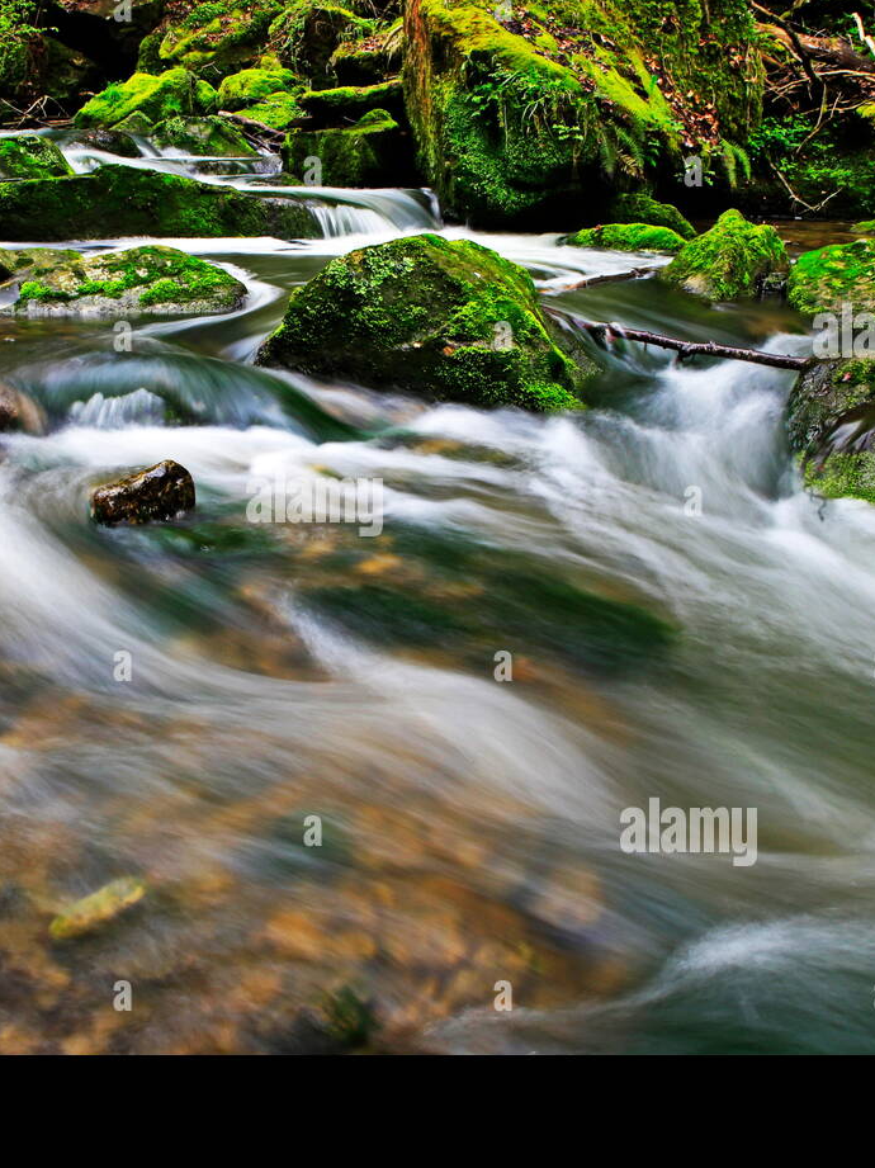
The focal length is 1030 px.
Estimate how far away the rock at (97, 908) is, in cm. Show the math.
Endpoints: (49, 933), (145, 883)
Real size ~ 24.8 cm
Size in the image = sqrt((145 - 49)**2 + (933 - 883)**2) = 108 px
Distance = focal length * real size / size in the image = 1030 * 24.8 / 108 = 236.5 cm
